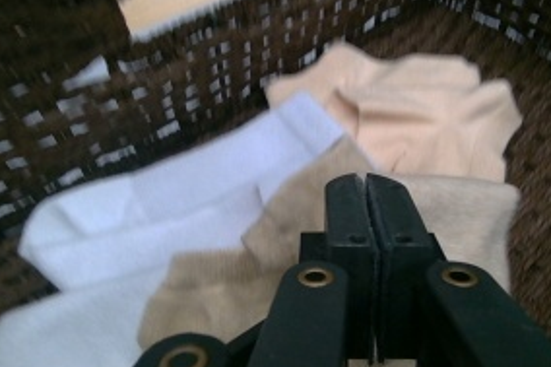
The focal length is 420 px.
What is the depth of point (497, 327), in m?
0.060
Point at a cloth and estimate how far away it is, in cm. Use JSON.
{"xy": [431, 121], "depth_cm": 21.4}
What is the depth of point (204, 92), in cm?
21.8
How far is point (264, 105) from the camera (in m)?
0.242
